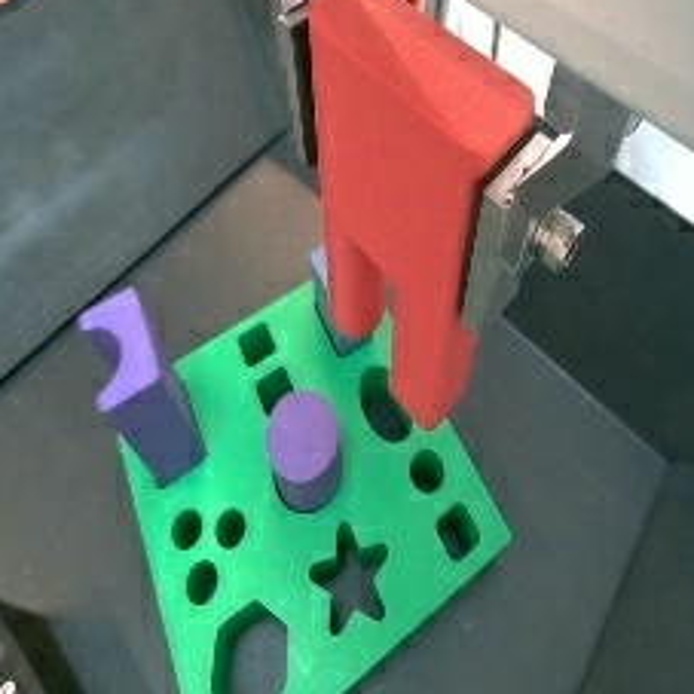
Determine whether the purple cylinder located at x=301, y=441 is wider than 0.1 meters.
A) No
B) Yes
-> A) No
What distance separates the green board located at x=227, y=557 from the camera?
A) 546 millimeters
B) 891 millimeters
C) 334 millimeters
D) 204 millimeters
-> C) 334 millimeters
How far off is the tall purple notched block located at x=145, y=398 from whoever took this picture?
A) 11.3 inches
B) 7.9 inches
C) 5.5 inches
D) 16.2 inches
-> A) 11.3 inches
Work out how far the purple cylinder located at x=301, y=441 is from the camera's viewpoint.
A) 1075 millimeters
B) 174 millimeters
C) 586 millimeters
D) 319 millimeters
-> D) 319 millimeters
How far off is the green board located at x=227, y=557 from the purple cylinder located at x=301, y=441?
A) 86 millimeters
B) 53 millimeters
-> A) 86 millimeters
